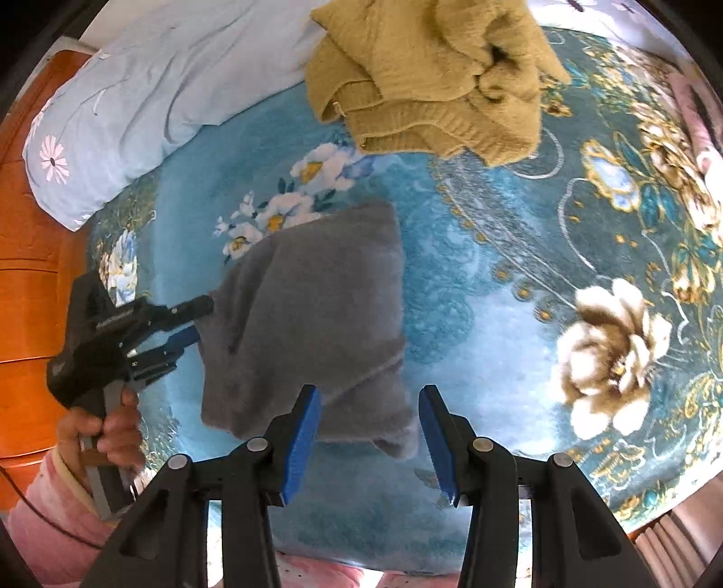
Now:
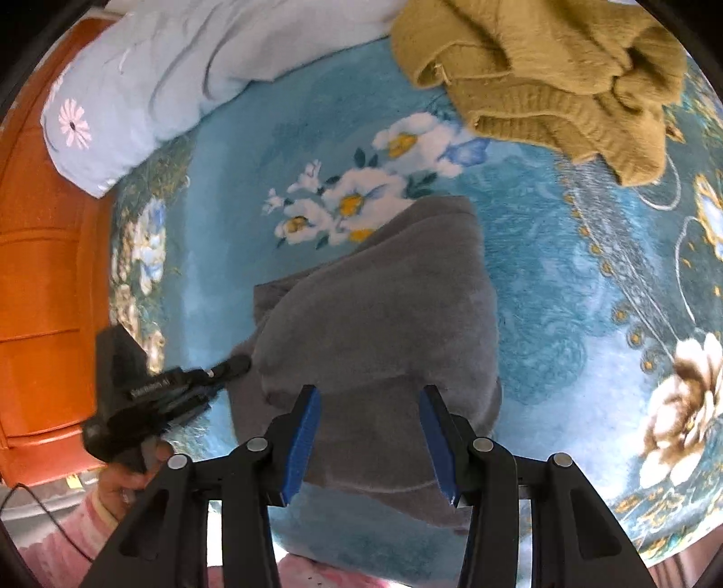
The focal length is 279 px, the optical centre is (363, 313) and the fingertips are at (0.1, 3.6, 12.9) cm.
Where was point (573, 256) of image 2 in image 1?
[447, 233]
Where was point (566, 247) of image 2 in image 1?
[440, 226]
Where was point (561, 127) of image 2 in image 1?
[429, 132]
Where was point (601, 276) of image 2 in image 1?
[476, 245]
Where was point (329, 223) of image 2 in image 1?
[261, 239]
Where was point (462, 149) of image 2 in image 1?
[355, 167]
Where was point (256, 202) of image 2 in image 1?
[208, 228]
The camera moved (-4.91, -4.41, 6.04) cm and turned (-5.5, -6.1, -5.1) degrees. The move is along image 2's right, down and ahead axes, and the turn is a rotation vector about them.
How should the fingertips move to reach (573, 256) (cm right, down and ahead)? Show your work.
In image 1: (447, 233)
Lens distortion: too large to triangulate
Depth by eye ~ 16.2 cm
Right of the camera ~ 15.7 cm
Down from the camera ~ -4.2 cm
From the fingertips = (right, down, depth) - fingertips = (15.7, -4.2, 16.2) - (0.1, 3.6, 12.9) = (15.6, -7.8, 3.3) cm
Would closing now pinch that exact spot? no
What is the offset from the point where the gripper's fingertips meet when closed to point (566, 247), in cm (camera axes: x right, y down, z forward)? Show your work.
In image 1: (440, 226)
Lens distortion: too large to triangulate
Depth by eye ~ 16.4 cm
Right of the camera ~ 15.3 cm
Down from the camera ~ -5.0 cm
From the fingertips = (right, down, depth) - fingertips = (15.3, -5.0, 16.4) - (0.1, 3.6, 12.9) = (15.2, -8.6, 3.5) cm
Would closing now pinch that exact spot? no
